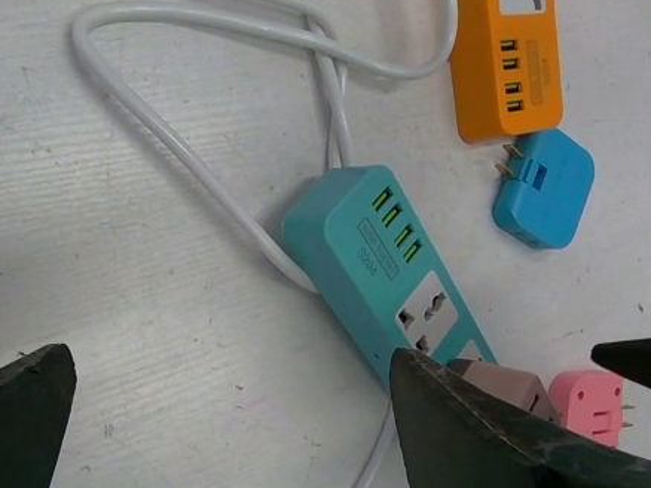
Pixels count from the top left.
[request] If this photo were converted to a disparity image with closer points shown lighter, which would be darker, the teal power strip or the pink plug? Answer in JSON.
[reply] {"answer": "the pink plug"}
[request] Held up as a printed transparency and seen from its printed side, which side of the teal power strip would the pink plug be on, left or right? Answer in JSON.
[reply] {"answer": "right"}
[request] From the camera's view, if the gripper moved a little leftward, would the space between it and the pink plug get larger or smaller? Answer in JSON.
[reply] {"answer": "larger"}
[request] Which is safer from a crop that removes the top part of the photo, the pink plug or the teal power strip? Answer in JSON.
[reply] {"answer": "the pink plug"}
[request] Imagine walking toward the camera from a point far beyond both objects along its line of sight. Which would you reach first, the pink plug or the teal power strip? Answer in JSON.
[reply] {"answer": "the pink plug"}
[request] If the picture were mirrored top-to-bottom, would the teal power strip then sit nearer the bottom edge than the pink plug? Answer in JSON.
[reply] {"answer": "yes"}
